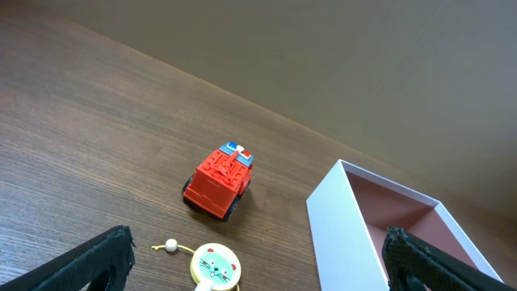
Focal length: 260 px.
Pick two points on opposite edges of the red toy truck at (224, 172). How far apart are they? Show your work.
True span ~ 8.5 cm
Endpoints: (202, 208), (241, 146)
Span in the image = sqrt((241 - 202)**2 + (208 - 146)**2) = 73 px
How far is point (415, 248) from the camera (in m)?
0.076
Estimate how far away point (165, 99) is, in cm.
46.5
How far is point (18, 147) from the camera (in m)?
0.270
